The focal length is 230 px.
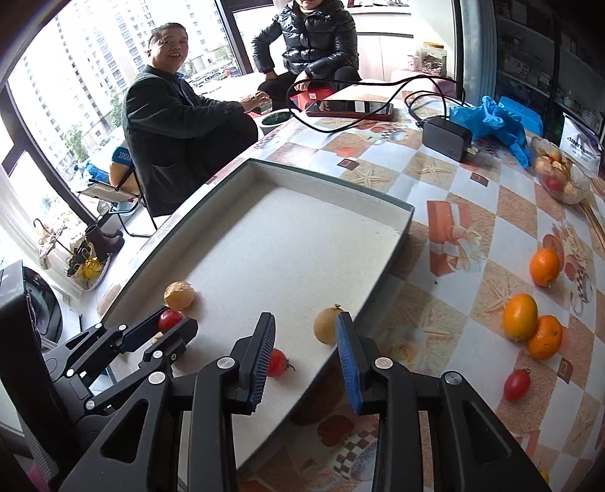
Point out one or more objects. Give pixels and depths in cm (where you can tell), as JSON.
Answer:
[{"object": "black charger", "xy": [446, 138], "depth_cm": 23.7}, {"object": "small tomato", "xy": [516, 384]}, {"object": "blue bag", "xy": [492, 123]}, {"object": "phone", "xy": [350, 109], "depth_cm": 36.2}]

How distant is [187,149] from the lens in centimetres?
70.5

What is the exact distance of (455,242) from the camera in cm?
18.8

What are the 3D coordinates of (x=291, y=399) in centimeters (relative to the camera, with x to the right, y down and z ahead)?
(-1.0, 10.1, 14.7)

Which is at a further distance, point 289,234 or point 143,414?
point 289,234

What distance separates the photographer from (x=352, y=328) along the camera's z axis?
0.317 feet

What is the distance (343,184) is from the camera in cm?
21.4

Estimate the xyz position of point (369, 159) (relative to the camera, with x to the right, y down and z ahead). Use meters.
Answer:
(0.084, -0.130, 0.278)

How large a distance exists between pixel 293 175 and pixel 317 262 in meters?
0.107

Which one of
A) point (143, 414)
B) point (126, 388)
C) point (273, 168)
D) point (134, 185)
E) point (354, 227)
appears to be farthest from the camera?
point (134, 185)

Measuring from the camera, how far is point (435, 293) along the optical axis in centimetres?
16.8

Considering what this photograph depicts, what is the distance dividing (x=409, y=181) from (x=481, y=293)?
5.91 inches

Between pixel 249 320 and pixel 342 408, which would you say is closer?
pixel 342 408

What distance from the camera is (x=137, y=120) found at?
54.5 centimetres

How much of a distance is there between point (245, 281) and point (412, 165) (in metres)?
0.240

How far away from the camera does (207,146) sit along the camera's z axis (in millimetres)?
725

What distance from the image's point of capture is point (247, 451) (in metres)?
0.127

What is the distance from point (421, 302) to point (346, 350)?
112 mm
